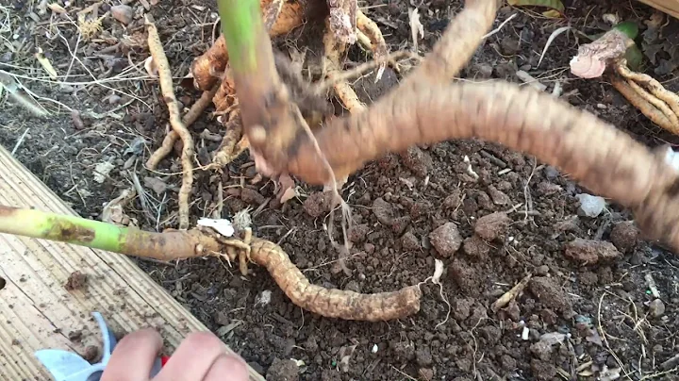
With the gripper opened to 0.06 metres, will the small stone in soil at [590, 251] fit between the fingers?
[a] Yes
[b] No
[a] Yes
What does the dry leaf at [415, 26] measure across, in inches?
0.6 inches
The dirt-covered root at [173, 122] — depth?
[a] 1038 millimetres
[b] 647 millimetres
[a] 1038 millimetres
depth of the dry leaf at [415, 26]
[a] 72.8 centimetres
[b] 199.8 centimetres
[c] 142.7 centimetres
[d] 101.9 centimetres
[d] 101.9 centimetres
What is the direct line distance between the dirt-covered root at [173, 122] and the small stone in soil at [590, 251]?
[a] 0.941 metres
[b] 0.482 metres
[b] 0.482 metres
